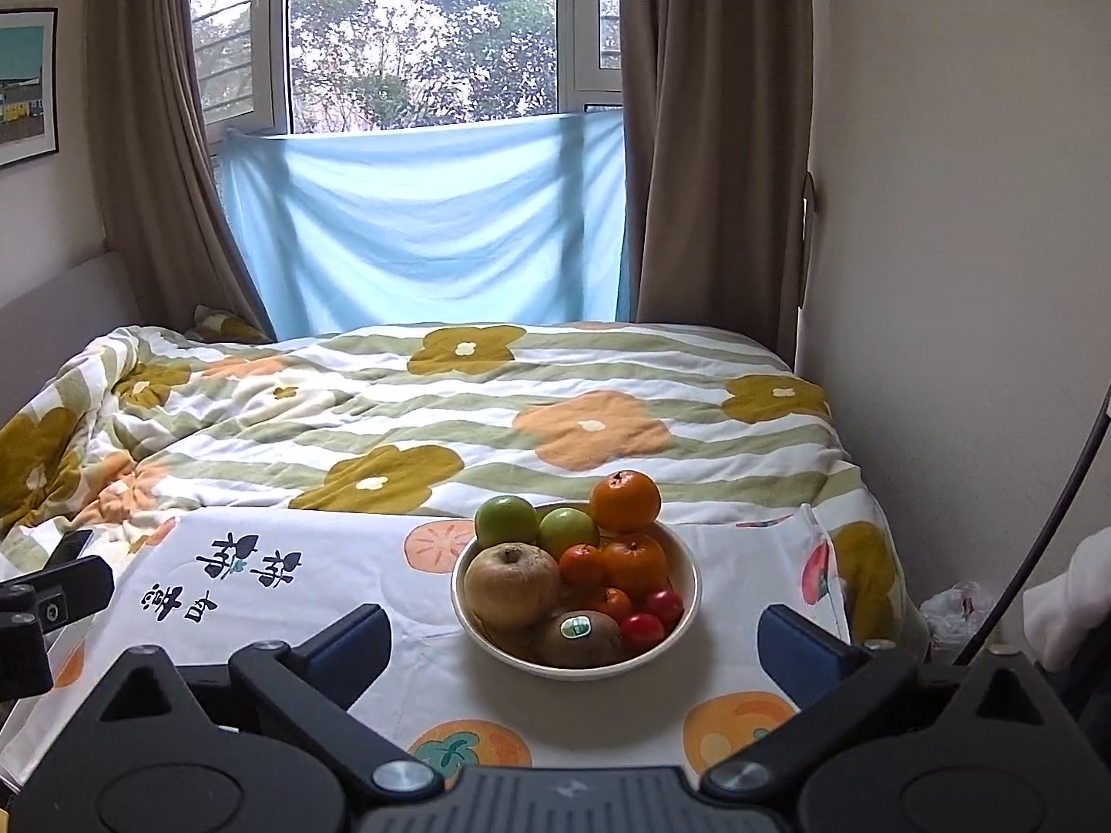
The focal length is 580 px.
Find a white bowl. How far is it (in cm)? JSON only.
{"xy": [693, 589], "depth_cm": 43.7}
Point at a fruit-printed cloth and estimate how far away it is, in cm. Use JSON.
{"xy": [418, 681], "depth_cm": 40.2}
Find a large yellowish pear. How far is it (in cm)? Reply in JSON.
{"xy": [512, 584], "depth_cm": 40.4}
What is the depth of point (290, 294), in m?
1.665
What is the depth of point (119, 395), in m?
1.071
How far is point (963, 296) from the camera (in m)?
0.765
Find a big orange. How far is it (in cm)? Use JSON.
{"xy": [624, 499], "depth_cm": 46.9}
